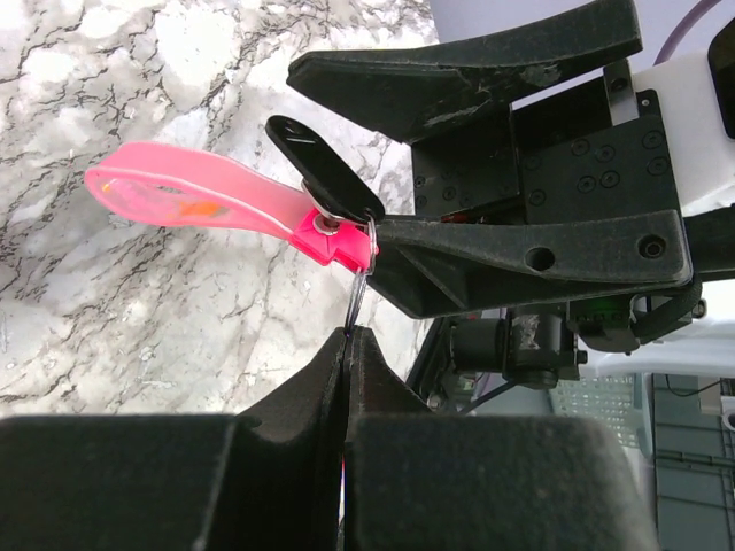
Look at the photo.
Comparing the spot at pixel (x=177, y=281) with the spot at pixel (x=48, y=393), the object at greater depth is the spot at pixel (x=177, y=281).
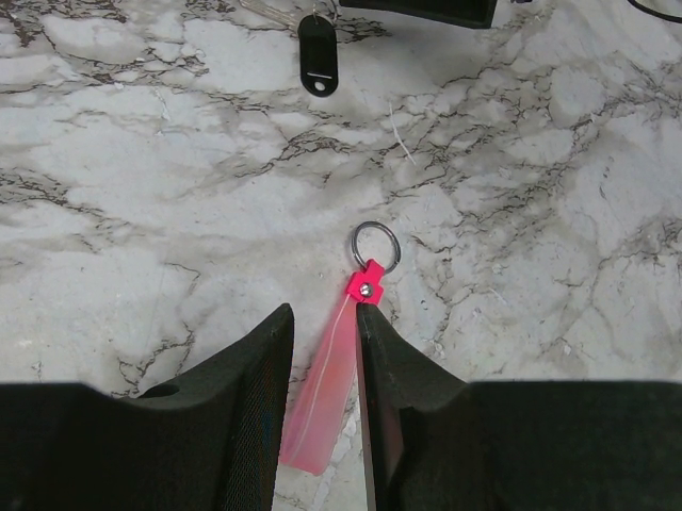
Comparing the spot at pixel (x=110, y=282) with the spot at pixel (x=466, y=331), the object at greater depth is the spot at pixel (x=466, y=331).
